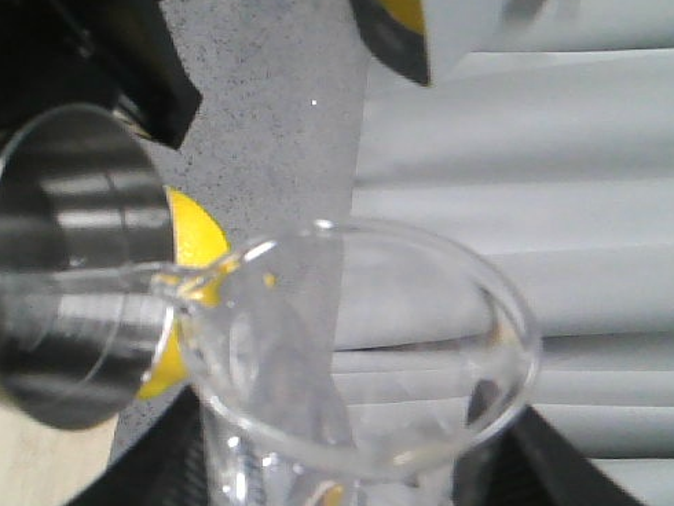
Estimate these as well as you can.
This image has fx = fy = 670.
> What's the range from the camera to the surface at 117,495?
8.0 centimeters
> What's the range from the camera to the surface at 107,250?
12.3 centimeters
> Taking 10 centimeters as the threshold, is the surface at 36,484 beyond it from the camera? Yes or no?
yes
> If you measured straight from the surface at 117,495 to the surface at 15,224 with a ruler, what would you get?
4.9 centimeters
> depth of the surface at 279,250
10.2 centimeters
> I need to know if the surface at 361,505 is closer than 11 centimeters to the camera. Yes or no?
yes
